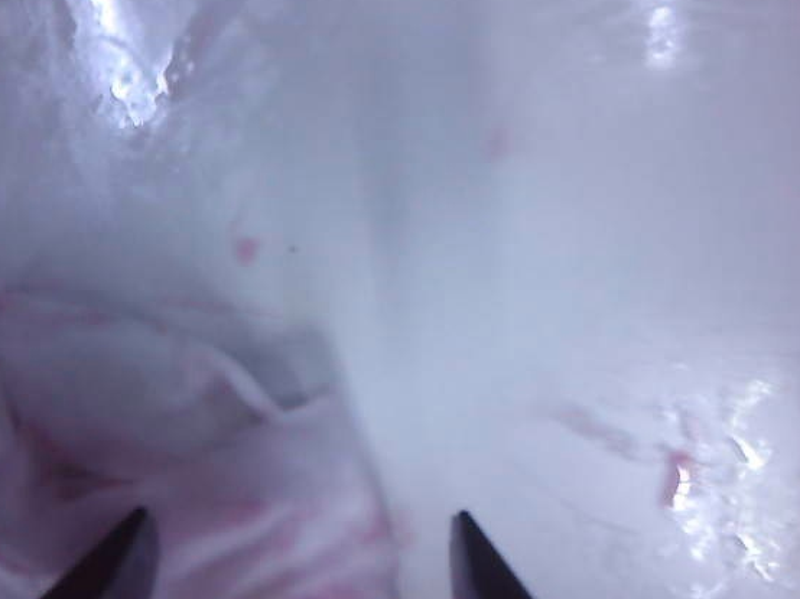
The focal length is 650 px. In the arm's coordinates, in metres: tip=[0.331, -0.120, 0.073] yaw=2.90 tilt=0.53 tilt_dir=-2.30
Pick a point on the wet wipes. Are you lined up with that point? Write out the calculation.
Wet wipes: at (166, 458)
Going straight down, the gripper lands at: (259, 417)
Error right in the picture ≈ -0.020 m
Error up in the picture ≈ -0.008 m
Picture right, in the arm's axes = (cos(yaw), sin(yaw)) = (cos(2.90), sin(2.90)) = (-0.971, 0.239)
Picture up, in the arm's axes = (-sin(yaw), cos(yaw)) = (-0.239, -0.971)
Move = error right * picture right + error up * picture up = -0.020 * (-0.971, 0.239) + (-0.008) * (-0.239, -0.971) = (0.021, 0.003) m
Goal = tip + move = (0.331, -0.120) + (0.021, 0.003) = (0.352, -0.117) m
Length of the move = sqrt(0.021^2 + 0.003^2) = 0.021 m
Lined up (within 0.02 m)? 0.021 >= 0.02, so no
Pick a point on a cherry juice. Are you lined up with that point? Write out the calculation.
Cherry juice: at (244, 251)
Going straight down, the gripper lands at: (259, 417)
Error right in the picture ≈ -0.005 m
Error up in the picture ≈ 0.037 m
Picture right, in the arm's axes = (cos(yaw), sin(yaw)) = (cos(2.90), sin(2.90)) = (-0.971, 0.239)
Picture up, in the arm's axes = (-sin(yaw), cos(yaw)) = (-0.239, -0.971)
Move = error right * picture right + error up * picture up = -0.005 * (-0.971, 0.239) + 0.037 * (-0.239, -0.971) = (-0.004, -0.037) m
Goal = tip + move = (0.331, -0.120) + (-0.004, -0.037) = (0.327, -0.157) m
Length of the move = sqrt((-0.004)^2 + (-0.037)^2) = 0.037 m
Lined up (within 0.02 m)? 0.037 >= 0.02, so no
